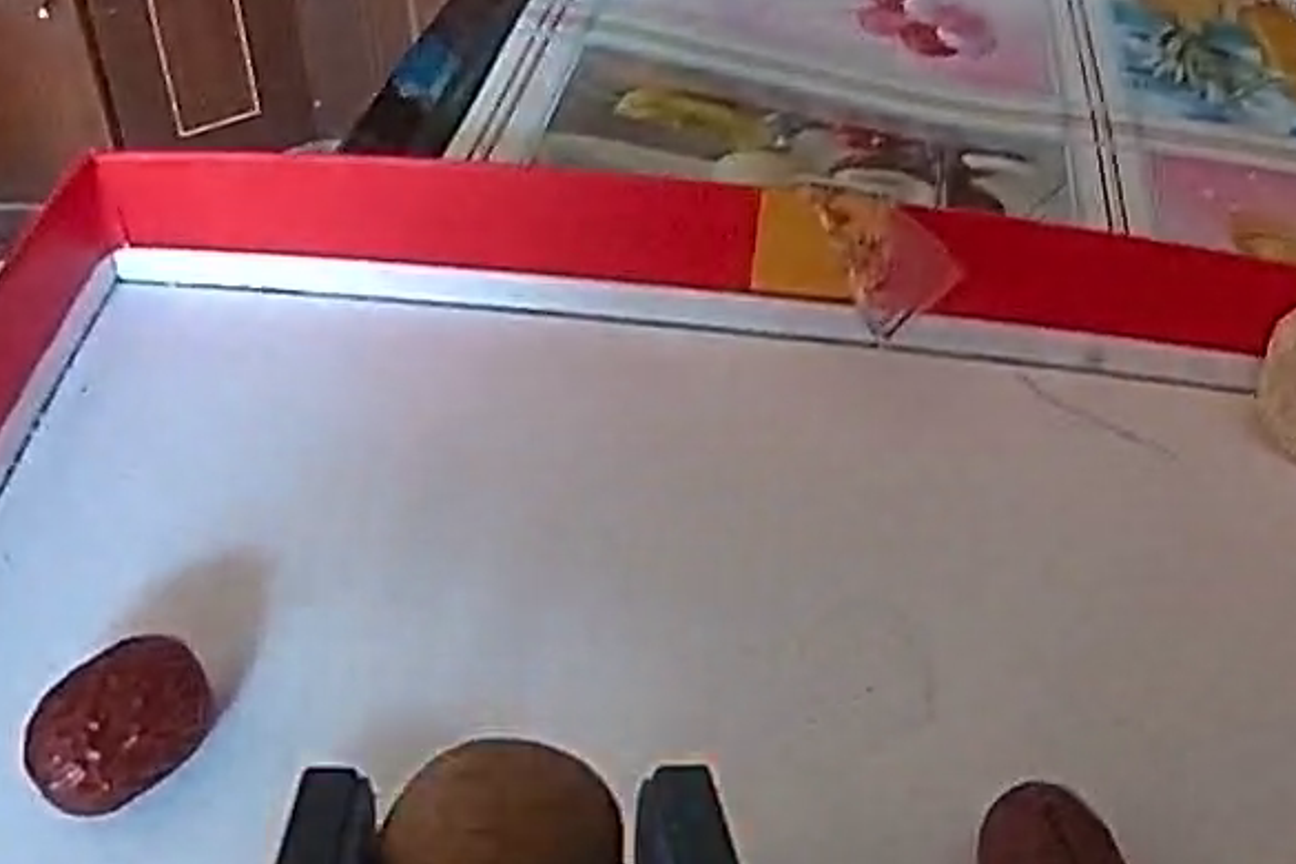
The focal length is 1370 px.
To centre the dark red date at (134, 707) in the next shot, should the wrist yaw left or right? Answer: Left
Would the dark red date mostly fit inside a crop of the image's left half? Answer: Yes
